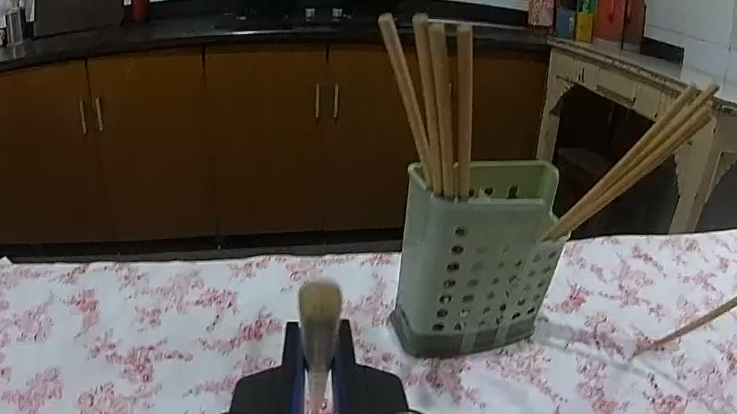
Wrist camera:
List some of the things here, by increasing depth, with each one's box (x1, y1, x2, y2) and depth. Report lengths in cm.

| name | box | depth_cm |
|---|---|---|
| green plastic basket | [391, 161, 566, 357] | 32.2 |
| wooden cabinet | [87, 49, 216, 240] | 137.0 |
| wooden cabinet | [205, 45, 331, 235] | 142.0 |

